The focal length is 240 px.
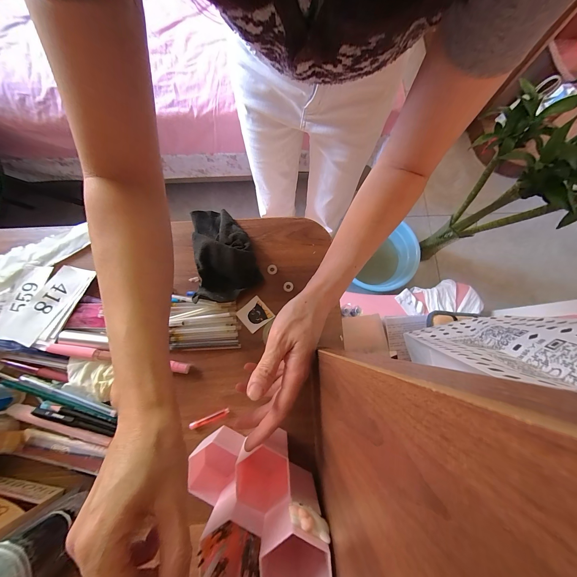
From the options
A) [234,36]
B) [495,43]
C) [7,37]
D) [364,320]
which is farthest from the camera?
[7,37]

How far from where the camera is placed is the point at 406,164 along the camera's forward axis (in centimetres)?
28.8

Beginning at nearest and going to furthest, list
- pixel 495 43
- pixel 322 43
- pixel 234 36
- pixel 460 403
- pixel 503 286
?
pixel 460 403
pixel 495 43
pixel 322 43
pixel 234 36
pixel 503 286

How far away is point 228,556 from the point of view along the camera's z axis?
0.729 feet

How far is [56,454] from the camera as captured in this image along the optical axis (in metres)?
0.294

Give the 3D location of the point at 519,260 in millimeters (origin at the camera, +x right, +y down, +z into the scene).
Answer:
(1233, -150, 1291)

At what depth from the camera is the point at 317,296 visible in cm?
24.8

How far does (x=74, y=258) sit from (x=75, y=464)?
0.884 ft

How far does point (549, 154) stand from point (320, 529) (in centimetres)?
82.1

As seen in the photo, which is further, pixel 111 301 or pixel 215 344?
pixel 215 344

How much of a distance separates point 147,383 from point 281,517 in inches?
6.66

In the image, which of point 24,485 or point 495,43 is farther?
point 24,485

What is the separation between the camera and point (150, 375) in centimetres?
20.0

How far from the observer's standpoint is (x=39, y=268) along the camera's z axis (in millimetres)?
352

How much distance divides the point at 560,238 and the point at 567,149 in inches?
47.63

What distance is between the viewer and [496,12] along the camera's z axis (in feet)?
0.548

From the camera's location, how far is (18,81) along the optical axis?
0.819 metres

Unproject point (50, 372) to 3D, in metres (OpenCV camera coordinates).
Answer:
(-0.312, 0.110, 0.317)

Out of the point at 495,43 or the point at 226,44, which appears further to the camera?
the point at 226,44

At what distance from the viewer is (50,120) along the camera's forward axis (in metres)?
0.829

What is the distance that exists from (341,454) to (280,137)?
2.082ft

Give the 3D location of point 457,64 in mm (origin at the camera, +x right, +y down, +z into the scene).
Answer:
(141, -187, 202)

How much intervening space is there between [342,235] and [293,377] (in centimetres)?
18.0
